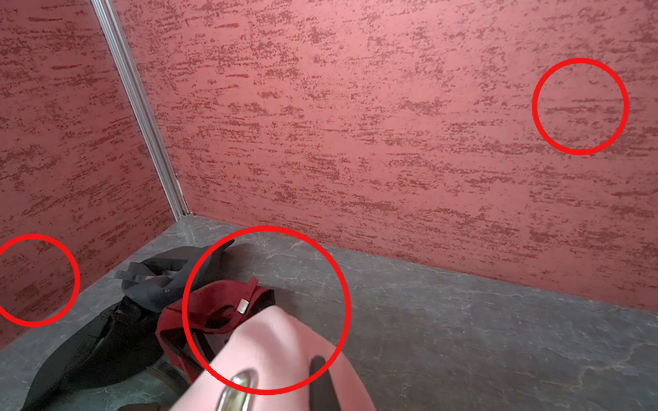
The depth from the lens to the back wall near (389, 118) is 52.7 cm.
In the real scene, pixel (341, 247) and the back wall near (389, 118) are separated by 31.9 cm, point to point.
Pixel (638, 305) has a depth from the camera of 51.8 cm.
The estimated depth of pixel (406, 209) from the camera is 60.0 cm.
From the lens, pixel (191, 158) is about 81.3 cm away.
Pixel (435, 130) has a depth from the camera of 50.7 cm.
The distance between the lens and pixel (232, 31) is 57.1 cm.
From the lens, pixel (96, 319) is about 51.6 cm away.
